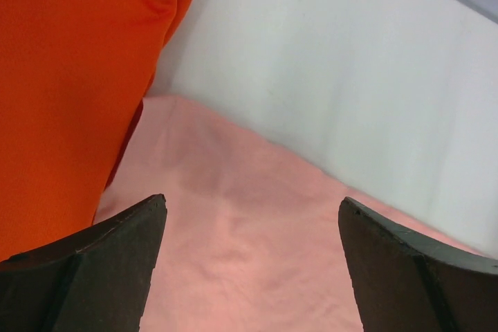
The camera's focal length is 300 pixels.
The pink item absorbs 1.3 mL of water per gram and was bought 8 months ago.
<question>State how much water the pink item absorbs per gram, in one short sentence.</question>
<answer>It absorbs 1.3 mL of water per gram.</answer>
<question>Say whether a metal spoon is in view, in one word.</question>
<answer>No</answer>
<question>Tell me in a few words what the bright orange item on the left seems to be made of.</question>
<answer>Soft fabric</answer>
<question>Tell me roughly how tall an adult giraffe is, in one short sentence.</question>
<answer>An adult giraffe is roughly 5 metres tall.</answer>
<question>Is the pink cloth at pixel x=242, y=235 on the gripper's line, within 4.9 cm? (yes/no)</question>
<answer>No</answer>
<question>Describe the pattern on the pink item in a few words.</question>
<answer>Plain, no visible pattern</answer>
